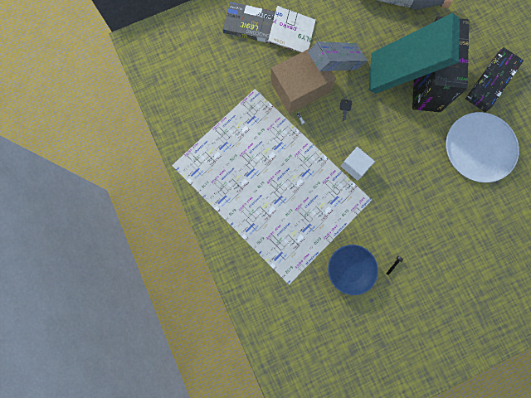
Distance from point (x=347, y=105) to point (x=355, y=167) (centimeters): 13.0 cm
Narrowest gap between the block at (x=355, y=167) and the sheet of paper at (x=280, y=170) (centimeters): 0.5 cm
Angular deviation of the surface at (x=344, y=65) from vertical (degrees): 1°
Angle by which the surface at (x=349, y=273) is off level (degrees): 0°
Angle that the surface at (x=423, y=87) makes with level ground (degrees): 90°
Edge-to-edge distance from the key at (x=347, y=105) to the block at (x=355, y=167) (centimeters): 6.1 cm
